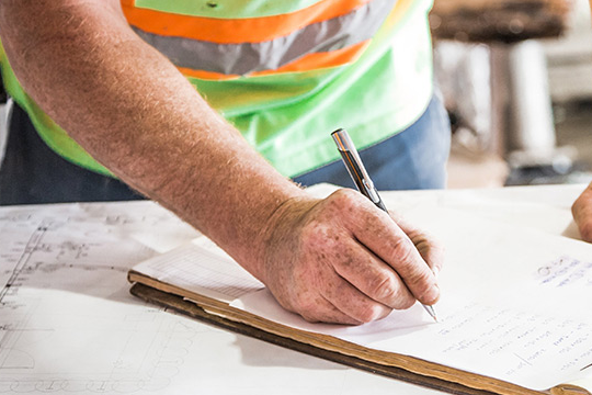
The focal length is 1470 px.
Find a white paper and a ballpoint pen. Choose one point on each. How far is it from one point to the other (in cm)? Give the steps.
White paper: pixel (487, 298), depth ≈ 85.6 cm
Ballpoint pen: pixel (363, 179), depth ≈ 88.2 cm
Offset across the image ≈ 10.0 cm
Depth offset = 88.2 − 85.6 = 2.6 cm
Straight-line distance = √(offset across the image² + depth offset²) = √(10.0² + 2.6²) = 10.3 cm
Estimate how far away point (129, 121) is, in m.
0.883
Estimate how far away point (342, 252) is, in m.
0.817
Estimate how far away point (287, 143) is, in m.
1.105
